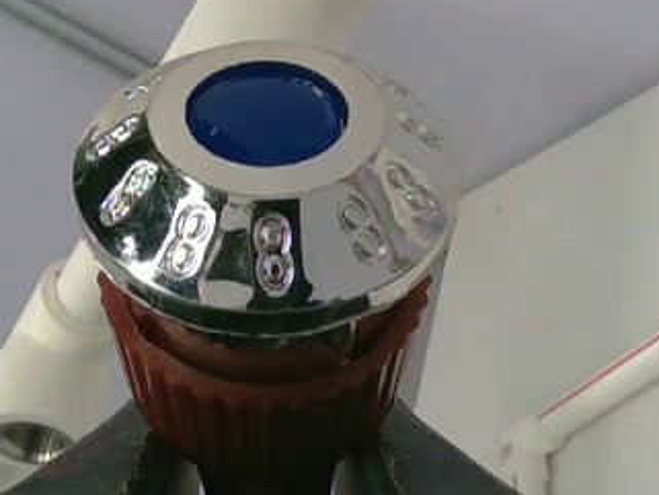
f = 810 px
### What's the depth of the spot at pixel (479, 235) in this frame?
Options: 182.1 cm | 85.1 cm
85.1 cm

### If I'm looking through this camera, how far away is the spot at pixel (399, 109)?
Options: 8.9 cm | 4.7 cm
8.9 cm

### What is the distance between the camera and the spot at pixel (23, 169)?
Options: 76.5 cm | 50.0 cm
76.5 cm

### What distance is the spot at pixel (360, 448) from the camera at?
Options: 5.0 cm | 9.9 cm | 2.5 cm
9.9 cm

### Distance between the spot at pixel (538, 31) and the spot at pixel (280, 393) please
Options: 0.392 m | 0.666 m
0.666 m

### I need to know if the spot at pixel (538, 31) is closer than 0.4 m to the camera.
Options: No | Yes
No

